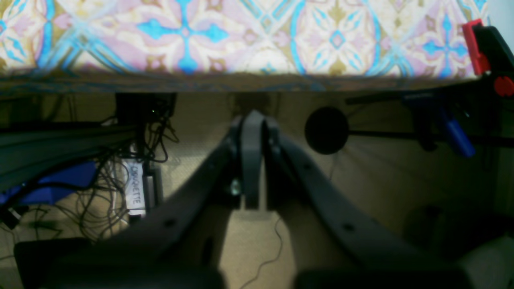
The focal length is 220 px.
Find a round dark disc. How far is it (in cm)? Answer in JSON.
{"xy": [327, 130], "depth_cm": 103.1}
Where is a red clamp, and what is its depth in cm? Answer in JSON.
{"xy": [476, 45], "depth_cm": 22.6}
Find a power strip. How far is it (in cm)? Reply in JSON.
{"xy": [134, 188], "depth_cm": 80.0}
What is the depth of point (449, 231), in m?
1.36
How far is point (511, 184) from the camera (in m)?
1.42
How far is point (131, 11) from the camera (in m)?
0.15
